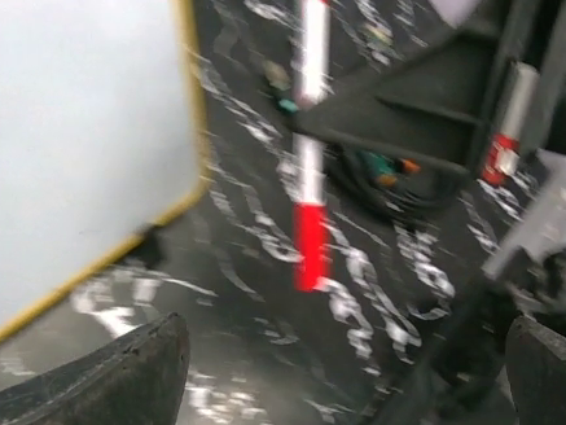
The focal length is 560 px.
Relative to the end effector, the red-capped white marker at (312,82) falls on the left.
Relative to the gripper, the whiteboard at (7,137) is on the left.
From the lens, the whiteboard at (7,137) is about 26 centimeters away.
In the pointing direction, the distance still to close between the jaws and the red-capped white marker at (312,82) is 14 centimeters.
